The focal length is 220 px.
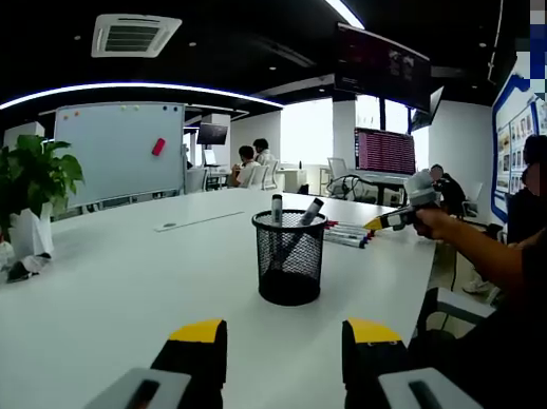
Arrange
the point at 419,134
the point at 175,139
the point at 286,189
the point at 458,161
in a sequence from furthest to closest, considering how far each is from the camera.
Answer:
the point at 286,189 > the point at 419,134 > the point at 458,161 > the point at 175,139

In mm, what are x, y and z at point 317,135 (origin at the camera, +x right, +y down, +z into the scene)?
(1082, -1745, 5341)

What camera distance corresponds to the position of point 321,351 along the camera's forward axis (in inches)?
6.72

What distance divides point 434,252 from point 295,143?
5.68 m

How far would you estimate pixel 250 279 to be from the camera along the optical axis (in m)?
0.31

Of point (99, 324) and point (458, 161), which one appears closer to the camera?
point (99, 324)

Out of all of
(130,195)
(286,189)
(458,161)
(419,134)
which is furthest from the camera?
(286,189)

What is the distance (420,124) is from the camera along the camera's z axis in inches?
54.17

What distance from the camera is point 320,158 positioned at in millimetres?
5325

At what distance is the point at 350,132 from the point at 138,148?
459.9 centimetres

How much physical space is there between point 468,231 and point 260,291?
0.43 metres

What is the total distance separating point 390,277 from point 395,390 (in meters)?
0.29

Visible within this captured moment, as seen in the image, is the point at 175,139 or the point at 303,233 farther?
the point at 175,139

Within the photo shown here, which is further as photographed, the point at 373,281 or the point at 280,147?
the point at 280,147

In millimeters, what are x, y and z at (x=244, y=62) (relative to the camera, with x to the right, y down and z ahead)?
(-558, -2718, 3607)

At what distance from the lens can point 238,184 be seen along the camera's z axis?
346.4cm

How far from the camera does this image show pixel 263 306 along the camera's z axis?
246 millimetres

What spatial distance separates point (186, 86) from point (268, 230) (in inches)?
181.37

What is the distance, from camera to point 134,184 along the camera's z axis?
47.18 inches

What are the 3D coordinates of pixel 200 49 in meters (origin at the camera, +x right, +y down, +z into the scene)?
(-1.161, -2.503, 2.774)

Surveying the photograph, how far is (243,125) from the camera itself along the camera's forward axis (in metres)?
6.78

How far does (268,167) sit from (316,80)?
251.9 centimetres

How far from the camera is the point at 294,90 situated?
5145 mm
